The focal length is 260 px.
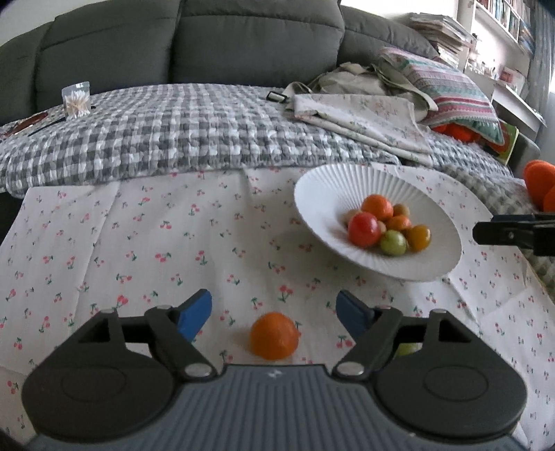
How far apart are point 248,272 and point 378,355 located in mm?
187

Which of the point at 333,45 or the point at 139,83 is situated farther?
the point at 333,45

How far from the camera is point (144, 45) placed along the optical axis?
0.617 meters

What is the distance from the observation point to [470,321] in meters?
0.210

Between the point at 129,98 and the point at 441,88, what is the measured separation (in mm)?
858

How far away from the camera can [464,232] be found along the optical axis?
32.4 cm

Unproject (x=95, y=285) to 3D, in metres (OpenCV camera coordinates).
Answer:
(-0.176, 0.052, 0.207)

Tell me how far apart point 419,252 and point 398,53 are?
703 millimetres

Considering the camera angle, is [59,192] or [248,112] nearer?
[59,192]

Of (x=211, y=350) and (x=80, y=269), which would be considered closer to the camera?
(x=211, y=350)

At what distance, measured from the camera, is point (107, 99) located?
21.61 inches

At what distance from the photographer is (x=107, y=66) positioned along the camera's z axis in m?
0.600

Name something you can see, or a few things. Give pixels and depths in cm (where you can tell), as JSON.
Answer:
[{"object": "green fruit", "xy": [409, 349]}, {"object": "striped pillow", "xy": [451, 86], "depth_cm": 52.9}, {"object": "loose orange fruit", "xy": [273, 335], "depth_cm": 16.9}, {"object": "grey checked blanket", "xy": [173, 139], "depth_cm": 35.7}, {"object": "white ribbed bowl", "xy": [318, 194], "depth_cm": 30.9}, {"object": "cherry-print cloth", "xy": [139, 242], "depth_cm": 25.6}]

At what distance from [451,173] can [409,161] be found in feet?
0.328

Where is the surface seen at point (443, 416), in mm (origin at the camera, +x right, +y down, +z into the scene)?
(36, 39, 35)

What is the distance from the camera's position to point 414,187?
1.111 feet

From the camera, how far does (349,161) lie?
0.415m

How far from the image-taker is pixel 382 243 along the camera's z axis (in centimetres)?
25.6
